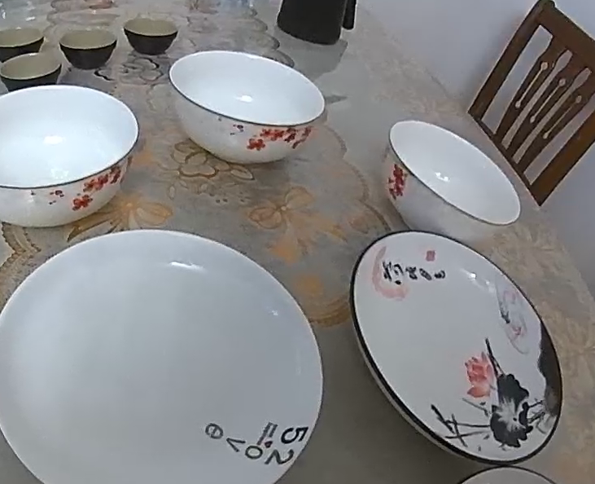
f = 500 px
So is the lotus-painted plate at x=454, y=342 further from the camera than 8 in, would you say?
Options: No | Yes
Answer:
Yes
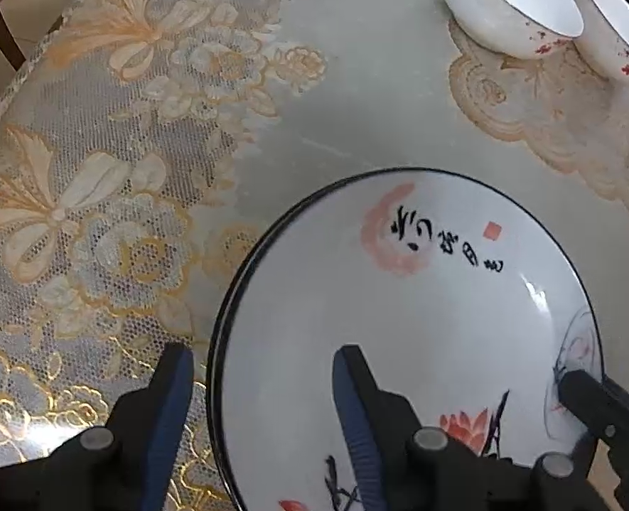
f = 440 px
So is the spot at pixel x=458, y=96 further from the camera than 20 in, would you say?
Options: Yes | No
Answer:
No
